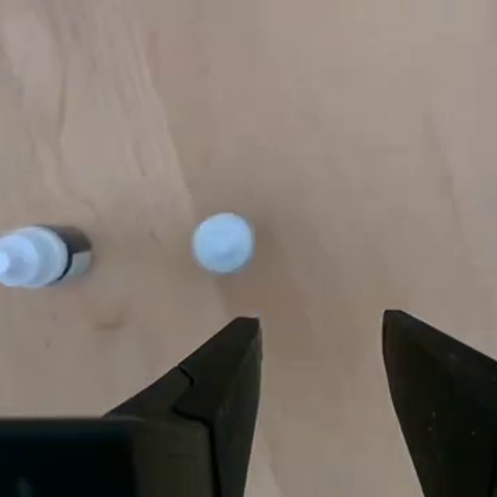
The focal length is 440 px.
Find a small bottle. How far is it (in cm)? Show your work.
Pixel: (39, 256)
Edge pixels: (34, 227), (42, 286)
Size in pixels = sqrt((42 - 34)**2 + (286 - 227)**2) = 60 px
Physical size ~ 1.7 cm
Depth = focal length * physical size / size in pixels = 440 * 1.7 / 60 = 12.5 cm
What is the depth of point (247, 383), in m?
0.081
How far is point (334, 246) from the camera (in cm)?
16.2
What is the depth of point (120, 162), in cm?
15.5
